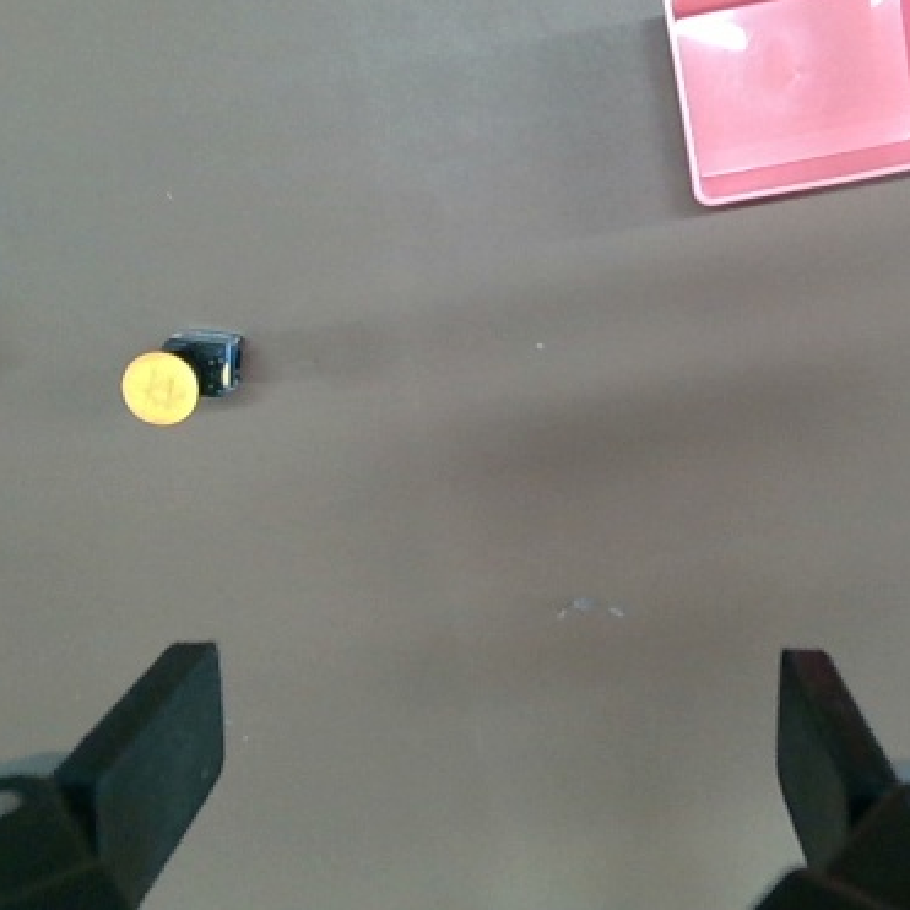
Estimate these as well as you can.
Which way does the pink box @ column 825, row 67 travel if it's shoved inward, toward the photo's middle, right or left?
Answer:
left
Is the claim 'the yellow button @ column 160, row 386 is not on the right side of the photo' correct?
Answer:
yes
Turning the image 90 degrees counterclockwise, in which half would the pink box @ column 825, row 67 land, bottom or top?
Answer:
top
